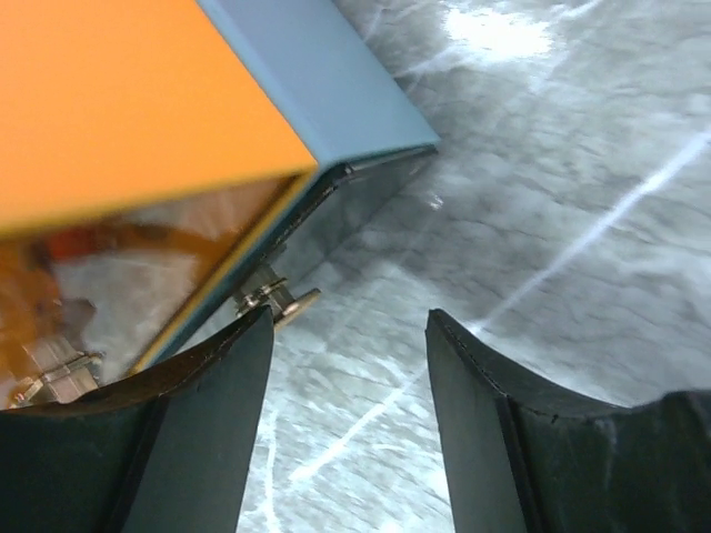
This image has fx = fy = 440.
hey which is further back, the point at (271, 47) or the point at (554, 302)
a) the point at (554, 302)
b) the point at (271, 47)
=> a
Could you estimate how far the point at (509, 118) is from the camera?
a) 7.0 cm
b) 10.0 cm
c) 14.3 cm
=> c
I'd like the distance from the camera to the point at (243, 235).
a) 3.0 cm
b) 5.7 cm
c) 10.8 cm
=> c
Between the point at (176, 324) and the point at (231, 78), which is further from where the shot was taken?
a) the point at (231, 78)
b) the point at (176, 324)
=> b
